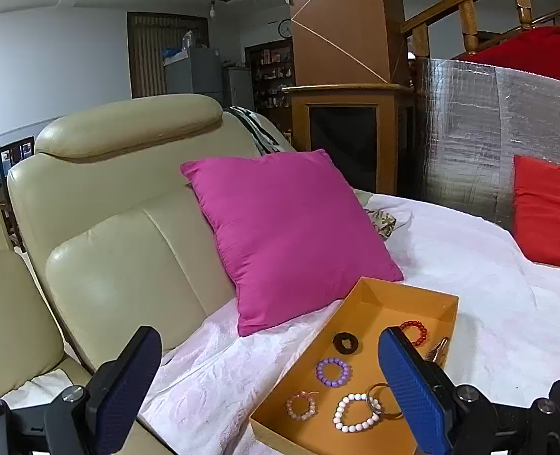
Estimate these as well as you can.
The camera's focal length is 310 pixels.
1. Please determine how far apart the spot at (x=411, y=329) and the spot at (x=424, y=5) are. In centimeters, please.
about 466cm
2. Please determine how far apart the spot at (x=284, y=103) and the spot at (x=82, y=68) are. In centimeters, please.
about 324cm
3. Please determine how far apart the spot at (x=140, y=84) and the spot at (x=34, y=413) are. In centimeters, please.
about 463cm
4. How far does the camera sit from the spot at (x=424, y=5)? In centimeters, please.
about 320cm
